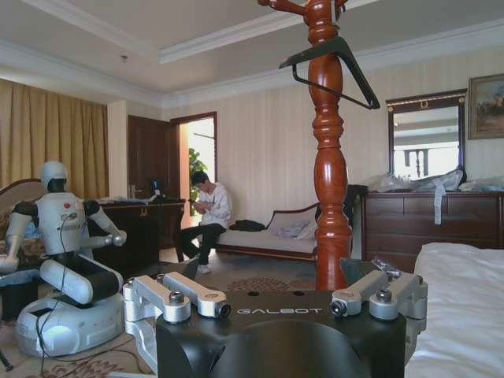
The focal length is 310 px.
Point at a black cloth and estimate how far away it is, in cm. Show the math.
Location: (210, 231)
Edge pixels: (182, 229), (213, 246)
Size in pixels = sqrt((213 - 182)^2 + (246 - 229)^2) = 35 px
Physical size: about 41.9 cm
Depth = focal length * physical size / size in pixels = 310 * 41.9 / 35 = 371.1 cm
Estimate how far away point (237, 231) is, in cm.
383.5
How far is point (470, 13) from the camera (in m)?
2.828
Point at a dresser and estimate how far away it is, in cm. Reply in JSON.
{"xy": [398, 220], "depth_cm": 300.1}
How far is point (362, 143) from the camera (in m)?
3.592
